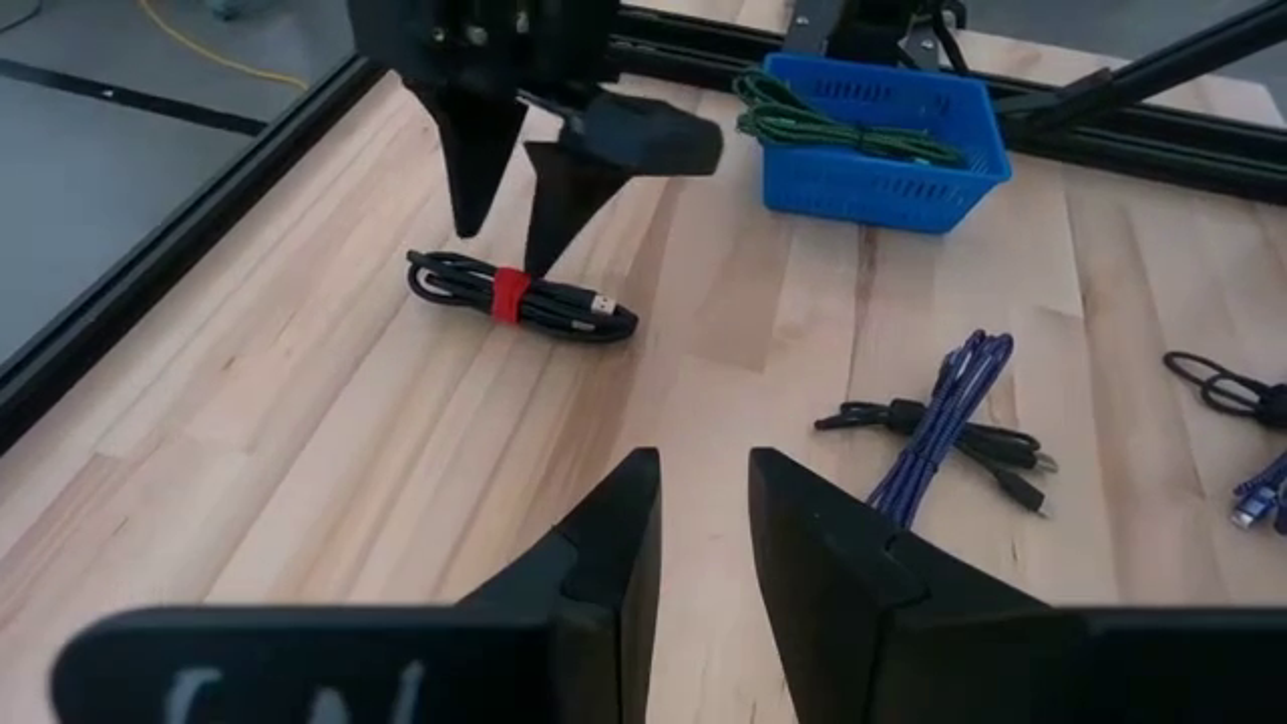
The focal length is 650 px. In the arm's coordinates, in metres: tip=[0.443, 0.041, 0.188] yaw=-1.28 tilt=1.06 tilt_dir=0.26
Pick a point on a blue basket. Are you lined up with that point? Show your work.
Blue basket: at (829, 182)
Where the gripper would land if lowered vertically: below the image
Offset right in the image ≈ 0.107 m
Offset up in the image ≈ 0.294 m
Image right, in the arm's axes = (cos(yaw), sin(yaw)) = (cos(-1.28), sin(-1.28)) = (0.287, -0.958)
Image up, in the arm's axes = (-sin(yaw), cos(yaw)) = (0.958, 0.287)
Move = offset right · image right + offset up · image up = 0.107 · (0.287, -0.958) + 0.294 · (0.958, 0.287) = (0.312, -0.018) m
Goal = tip + move = (0.443, 0.041) + (0.312, -0.018) = (0.755, 0.023) m
Length of the move = √(0.312² + (-0.018)²) = 0.313 m
Lined up (within 0.02 m)? 0.313 ≥ 0.02, so no
